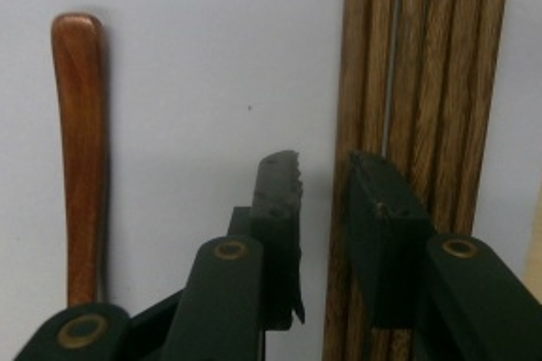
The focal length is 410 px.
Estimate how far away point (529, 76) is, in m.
0.117
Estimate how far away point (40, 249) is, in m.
0.134
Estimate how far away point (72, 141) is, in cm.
12.4
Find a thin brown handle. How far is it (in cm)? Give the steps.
Location: (76, 31)
Edge pixels: (65, 160), (106, 157)
Span in pixels = √((106 − 65)² + (160 − 157)²) = 41 px
True span ≈ 1.2 cm
Distance from the camera = focal length × true span / span in pixels = 410 × 1.2 / 41 = 12.0 cm
